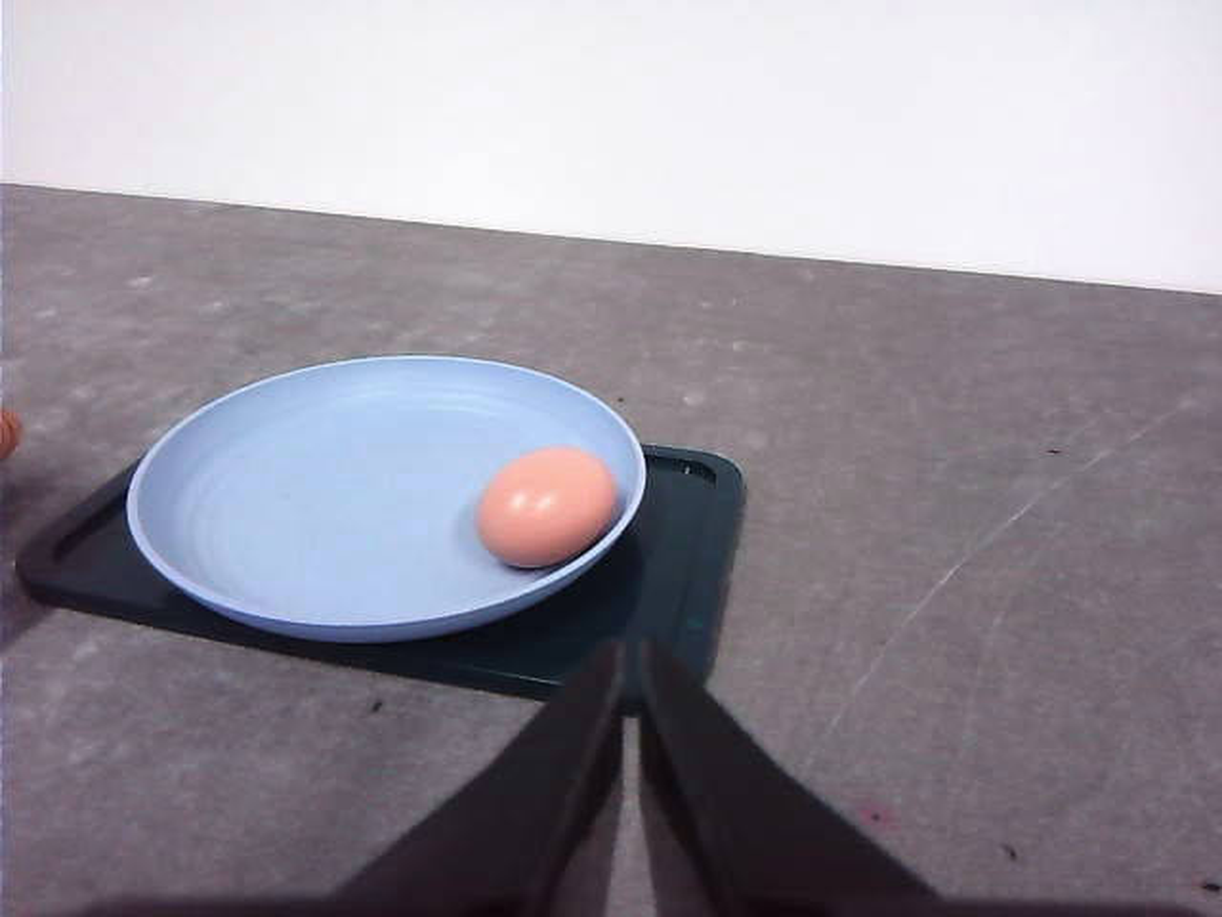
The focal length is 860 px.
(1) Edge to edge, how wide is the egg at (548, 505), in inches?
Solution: I'd say 2.0 inches.
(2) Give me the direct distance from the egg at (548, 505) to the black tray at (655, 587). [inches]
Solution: I'd say 2.1 inches.
